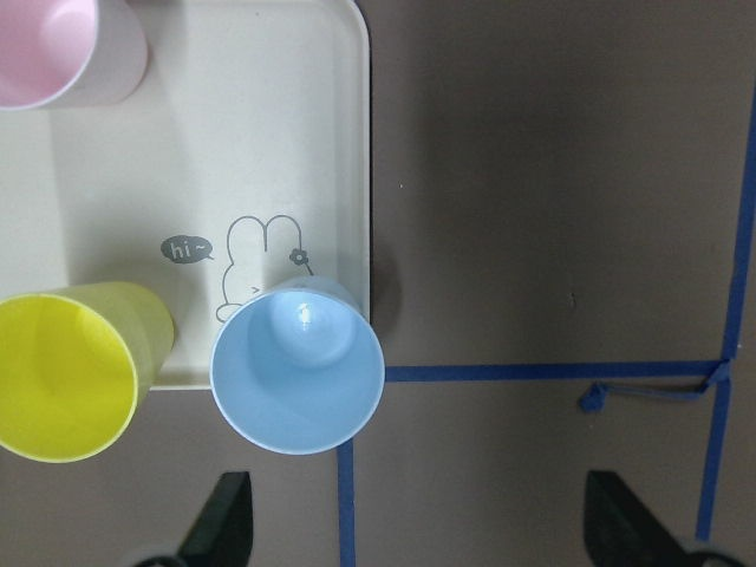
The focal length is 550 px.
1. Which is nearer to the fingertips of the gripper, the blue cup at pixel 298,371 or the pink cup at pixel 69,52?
blue cup
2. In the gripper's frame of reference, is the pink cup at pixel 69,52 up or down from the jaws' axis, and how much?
up 16.3 cm
